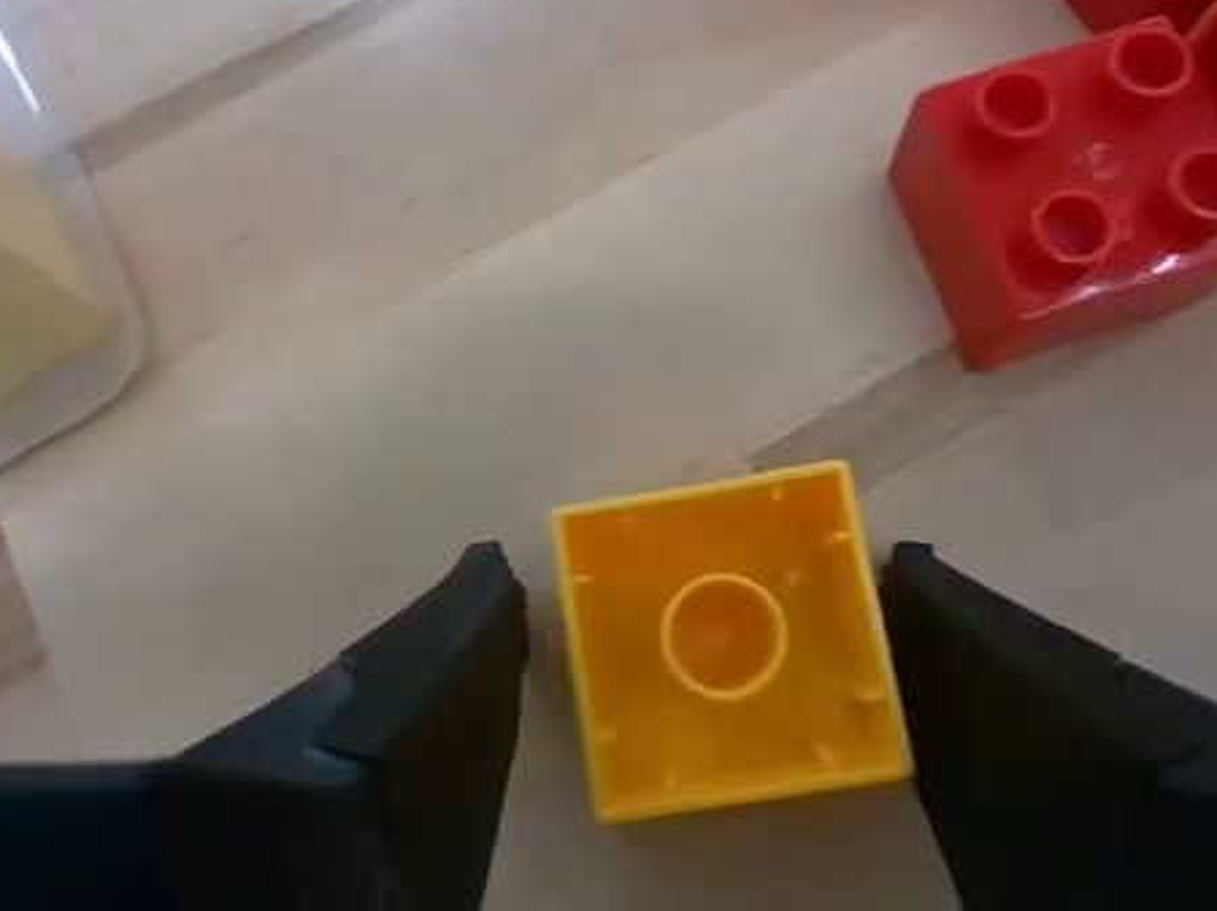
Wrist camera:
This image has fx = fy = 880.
Prompt: Where along the depth axis is the yellow block seen at [728, 639], counting from the camera?
Options: 89 millimetres | 57 millimetres | 23 millimetres | 36 millimetres
Response: 89 millimetres

Prompt: With the gripper opened to 20 millimetres, will the yellow block seen at [728, 639] fit between the fingers?
Options: Yes | No
Response: No

Prompt: Give an estimate of the distance between the red block seen at [1083, 204] and the yellow block seen at [728, 639].
Options: 120 millimetres | 31 millimetres | 61 millimetres | 233 millimetres
Response: 61 millimetres

